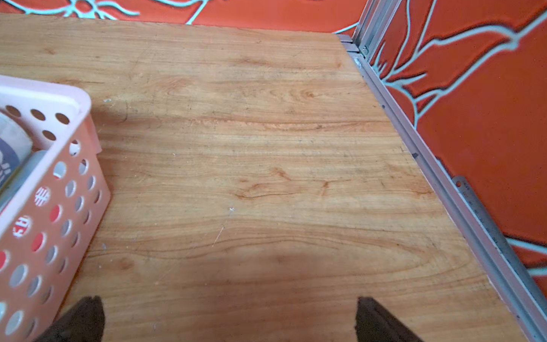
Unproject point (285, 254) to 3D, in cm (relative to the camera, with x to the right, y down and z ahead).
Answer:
(0.7, 5.6, 18.9)

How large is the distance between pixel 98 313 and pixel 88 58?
30.8 cm

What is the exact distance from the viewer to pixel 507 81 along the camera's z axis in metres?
0.296

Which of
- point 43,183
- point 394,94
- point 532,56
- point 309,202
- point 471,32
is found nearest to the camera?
point 43,183

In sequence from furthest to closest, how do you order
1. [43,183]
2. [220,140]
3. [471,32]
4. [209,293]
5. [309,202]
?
[471,32]
[220,140]
[309,202]
[209,293]
[43,183]

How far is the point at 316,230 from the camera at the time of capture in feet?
0.682

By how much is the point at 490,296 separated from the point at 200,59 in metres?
0.349

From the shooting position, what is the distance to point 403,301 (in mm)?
189

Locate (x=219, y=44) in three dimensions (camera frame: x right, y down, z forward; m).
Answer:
(-0.078, -0.168, 0.352)

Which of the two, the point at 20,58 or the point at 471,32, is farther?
the point at 471,32

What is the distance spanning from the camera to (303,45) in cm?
39.1

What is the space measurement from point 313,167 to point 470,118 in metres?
0.209

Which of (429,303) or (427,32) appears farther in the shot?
(427,32)

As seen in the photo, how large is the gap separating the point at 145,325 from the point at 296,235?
0.383 feet

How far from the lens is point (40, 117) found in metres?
0.135

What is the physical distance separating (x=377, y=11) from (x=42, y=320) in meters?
0.541

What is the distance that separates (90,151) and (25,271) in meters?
0.067

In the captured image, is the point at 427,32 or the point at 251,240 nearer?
the point at 251,240

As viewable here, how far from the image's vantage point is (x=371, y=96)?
34.1 cm

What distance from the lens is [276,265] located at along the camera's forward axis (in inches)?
7.18

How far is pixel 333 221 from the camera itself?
21.6cm

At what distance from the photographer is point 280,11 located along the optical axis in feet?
1.408

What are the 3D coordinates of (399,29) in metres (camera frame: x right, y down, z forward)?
(0.190, -0.205, 0.429)
